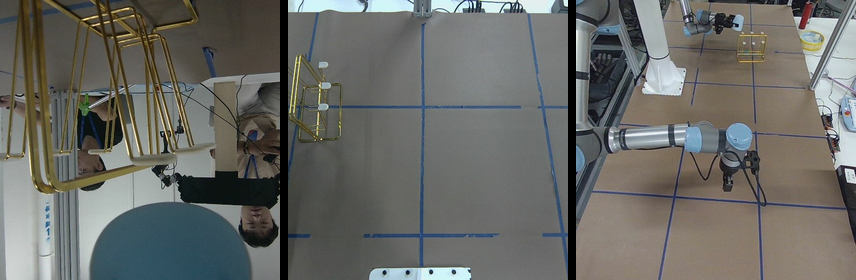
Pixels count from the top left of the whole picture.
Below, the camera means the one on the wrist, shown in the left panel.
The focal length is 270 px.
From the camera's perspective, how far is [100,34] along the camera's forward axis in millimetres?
360

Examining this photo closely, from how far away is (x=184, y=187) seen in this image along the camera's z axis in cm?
126.0

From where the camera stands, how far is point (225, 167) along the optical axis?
1.199 m

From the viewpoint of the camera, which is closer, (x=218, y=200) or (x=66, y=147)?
(x=66, y=147)

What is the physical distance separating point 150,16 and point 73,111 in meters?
0.483

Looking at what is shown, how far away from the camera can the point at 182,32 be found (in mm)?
358

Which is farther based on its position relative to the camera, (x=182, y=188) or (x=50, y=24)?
(x=182, y=188)

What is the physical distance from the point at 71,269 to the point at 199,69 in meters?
0.613

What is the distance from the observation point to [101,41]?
15.35 inches

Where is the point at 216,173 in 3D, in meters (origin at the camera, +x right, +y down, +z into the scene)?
(0.345, 0.152, 1.215)

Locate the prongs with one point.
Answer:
(137, 157)

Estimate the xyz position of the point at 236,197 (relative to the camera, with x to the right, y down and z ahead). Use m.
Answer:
(0.427, 0.257, 1.185)

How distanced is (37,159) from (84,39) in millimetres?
266

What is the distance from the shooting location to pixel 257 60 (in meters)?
0.488

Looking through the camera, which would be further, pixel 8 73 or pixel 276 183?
pixel 276 183

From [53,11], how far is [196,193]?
42.47 inches

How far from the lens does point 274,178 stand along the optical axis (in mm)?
1216

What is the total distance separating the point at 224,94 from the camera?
3.909 feet
